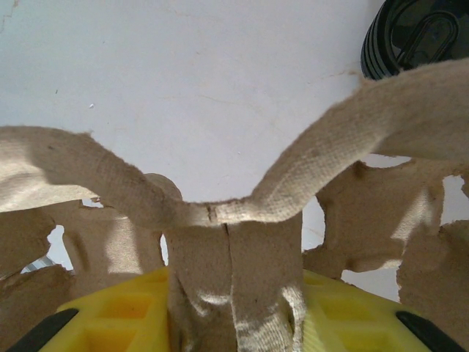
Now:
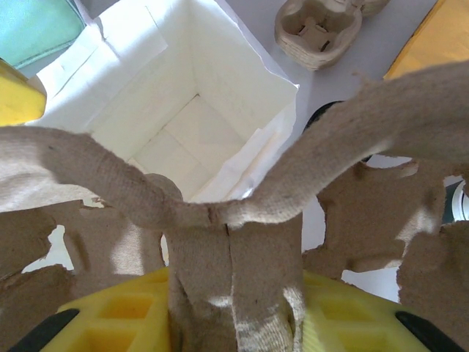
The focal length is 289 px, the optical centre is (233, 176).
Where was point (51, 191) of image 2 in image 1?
moved
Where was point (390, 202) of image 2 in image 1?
moved
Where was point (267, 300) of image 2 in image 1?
moved
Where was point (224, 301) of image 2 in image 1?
moved
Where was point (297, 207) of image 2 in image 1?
moved
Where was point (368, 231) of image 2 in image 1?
moved
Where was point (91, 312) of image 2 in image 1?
on the gripper
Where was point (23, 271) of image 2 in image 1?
moved
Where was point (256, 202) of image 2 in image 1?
moved
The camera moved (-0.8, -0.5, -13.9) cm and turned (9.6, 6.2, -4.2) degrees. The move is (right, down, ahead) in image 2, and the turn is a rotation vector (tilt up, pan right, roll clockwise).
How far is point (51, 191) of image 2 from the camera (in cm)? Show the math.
Same point in image 1: it moved, so can't triangulate
Depth ≈ 8.1 cm
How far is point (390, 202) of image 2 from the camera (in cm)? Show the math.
Same point in image 1: it moved, so can't triangulate
Depth ≈ 9.4 cm
